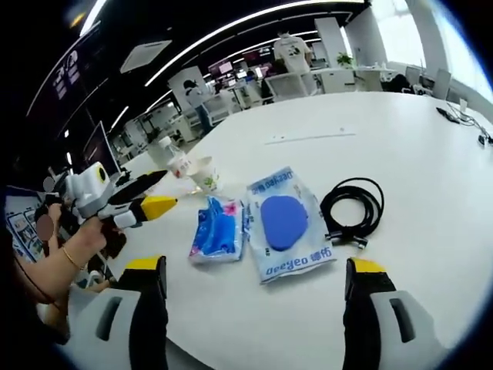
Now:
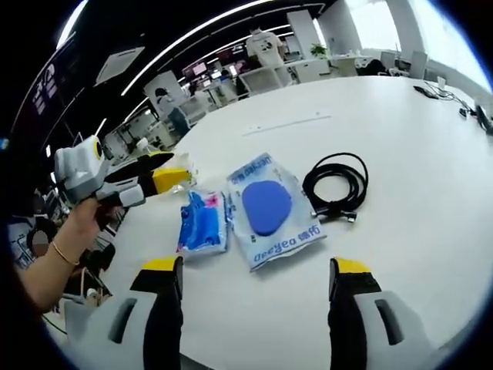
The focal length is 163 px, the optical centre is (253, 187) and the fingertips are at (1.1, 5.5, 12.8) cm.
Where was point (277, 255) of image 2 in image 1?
[288, 272]
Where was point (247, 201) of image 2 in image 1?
[265, 214]
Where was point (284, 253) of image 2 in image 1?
[295, 271]
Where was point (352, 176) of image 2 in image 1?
[368, 201]
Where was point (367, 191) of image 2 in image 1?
[380, 219]
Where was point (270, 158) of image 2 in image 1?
[292, 173]
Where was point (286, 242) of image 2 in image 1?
[298, 260]
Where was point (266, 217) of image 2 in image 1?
[282, 233]
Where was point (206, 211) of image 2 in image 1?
[224, 218]
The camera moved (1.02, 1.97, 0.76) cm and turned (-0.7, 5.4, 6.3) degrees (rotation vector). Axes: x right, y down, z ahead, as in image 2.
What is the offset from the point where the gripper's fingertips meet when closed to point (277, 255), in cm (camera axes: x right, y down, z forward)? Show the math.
Same point in image 1: (288, 272)
Lens distortion: too large to triangulate
Estimated depth: about 17.8 cm
Right of the camera: about 2.7 cm
Down from the camera: about 7.9 cm
Offset = (right, down, depth) - fingertips = (2.7, 7.9, 17.8) - (1.1, 5.5, 12.8) = (1.6, 2.4, 5.0) cm
Is that point where the fingertips would close? no
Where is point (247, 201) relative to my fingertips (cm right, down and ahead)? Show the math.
Same point in image 1: (265, 214)
Lens distortion: too large to triangulate
Estimated depth: about 27.9 cm
Right of the camera = (x - centre x) * depth / focal length = (247 - 253) * 27.9 / 163 = -1.0 cm
Down from the camera = (y - centre y) * depth / focal length = (201 - 187) * 27.9 / 163 = 2.4 cm
Offset = (right, down, depth) - fingertips = (-1.0, 2.4, 27.9) - (1.1, 5.5, 12.8) = (-2.1, -3.1, 15.1) cm
Is that point where the fingertips would close? no
